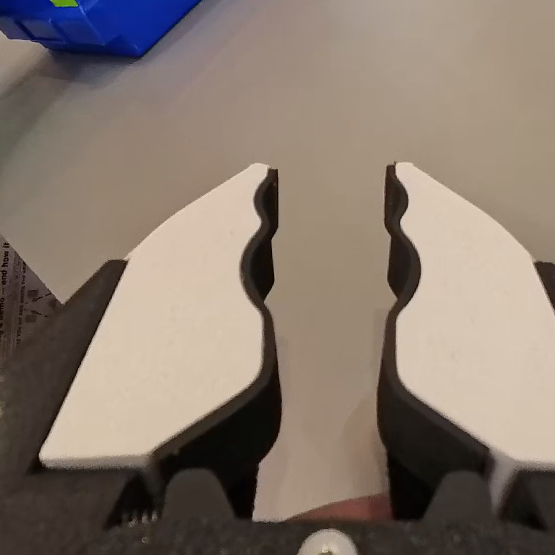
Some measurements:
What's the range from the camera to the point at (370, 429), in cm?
About 16.3 centimeters
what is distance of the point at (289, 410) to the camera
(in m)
About 0.180 meters
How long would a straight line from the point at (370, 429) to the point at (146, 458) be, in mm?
About 108 millimeters
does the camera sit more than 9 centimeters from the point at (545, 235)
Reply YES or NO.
YES
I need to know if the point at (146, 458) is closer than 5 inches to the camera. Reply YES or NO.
YES
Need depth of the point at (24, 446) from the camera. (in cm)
About 7.0 centimeters
